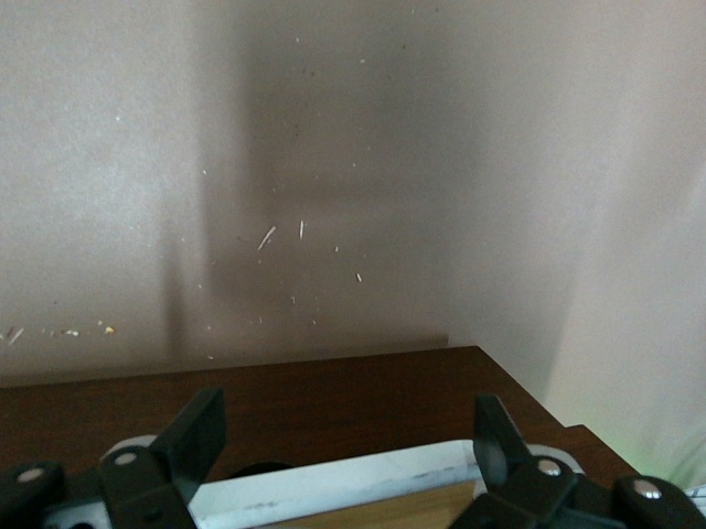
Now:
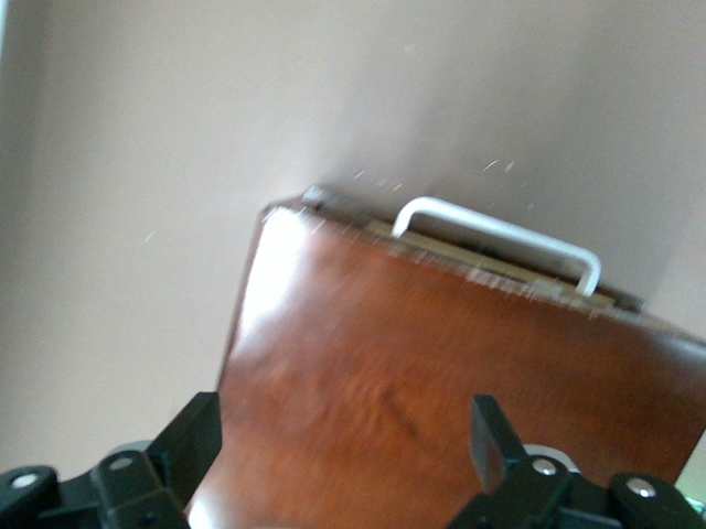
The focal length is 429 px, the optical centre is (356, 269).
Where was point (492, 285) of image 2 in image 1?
out of view
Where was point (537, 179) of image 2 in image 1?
[358, 232]
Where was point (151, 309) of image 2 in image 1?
out of view
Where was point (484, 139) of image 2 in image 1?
[242, 196]
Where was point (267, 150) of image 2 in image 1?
out of view
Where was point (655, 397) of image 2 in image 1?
out of view
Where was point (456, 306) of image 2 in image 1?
out of view
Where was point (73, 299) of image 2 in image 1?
out of view
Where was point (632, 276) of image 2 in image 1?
[531, 315]
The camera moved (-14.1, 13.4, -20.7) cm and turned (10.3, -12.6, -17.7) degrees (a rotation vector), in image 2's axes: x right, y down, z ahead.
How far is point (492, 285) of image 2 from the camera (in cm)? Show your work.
Match in image 1: out of view, so can't triangulate
Depth by eye ≈ 28.2 cm
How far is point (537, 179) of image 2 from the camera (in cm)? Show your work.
Match in image 1: (358, 232)
Lens distortion: small
Corrected for the turn = (358, 232) rotated by (-10.3, 12.6, 17.7) degrees = (452, 326)
Shift in y = 326 - 179 = 147 px
Pixels from centre = 326 - 269 = 57 px
Depth = (focal length * move down - pixels from centre * move ahead) / shift = (429 * 13.4 - 57 * (-20.7)) / 147 = (5748.6 - (-1179.9)) / 147 = 6928.5 / 147 = 47.1 cm
